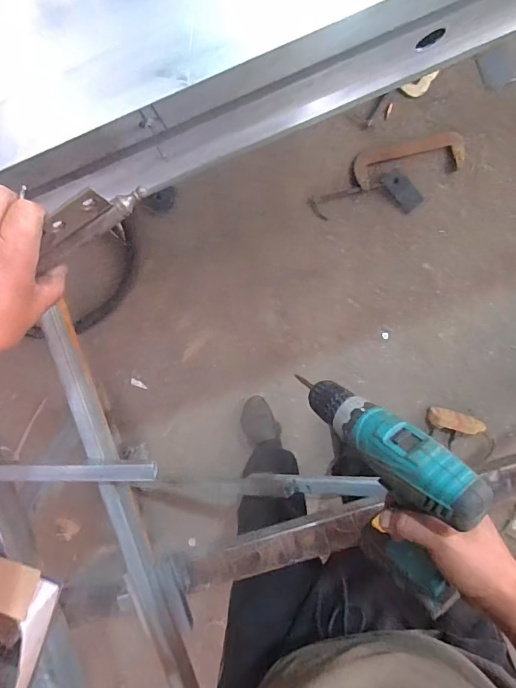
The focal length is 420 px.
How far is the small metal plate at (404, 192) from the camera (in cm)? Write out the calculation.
Edges: (384, 174), (417, 208)
True size ≈ 14.1 cm
Apparent size = sqrt((417 - 384)^2 + (208 - 174)^2) = 47 px
Distance from the camera = focal length * true size / apparent size = 420 * 14.1 / 47 = 126.0 cm
